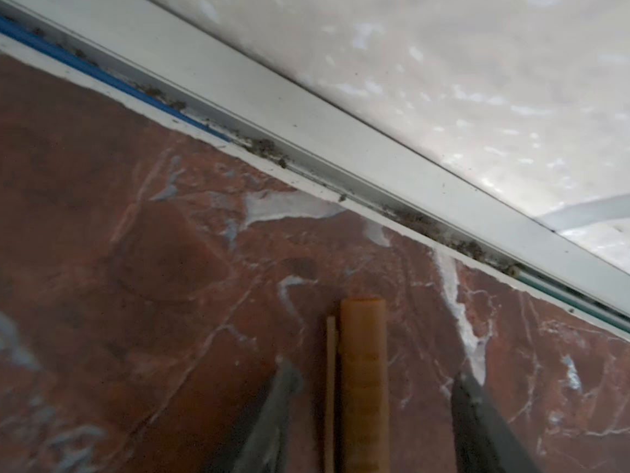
The lateral shift required before the jaws line up with the wall rail at column 243, row 94 is 1.6 inches left.
The distance separating the matching gold-tan pen cap at column 360, row 396 from the fingertips is 0.3 inches.
Aiming the end effector at the wall rail at column 243, row 94 requires, in the camera image, a move up.
The remaining forward travel before the fingers are even with the wall rail at column 243, row 94 is 2.5 inches.
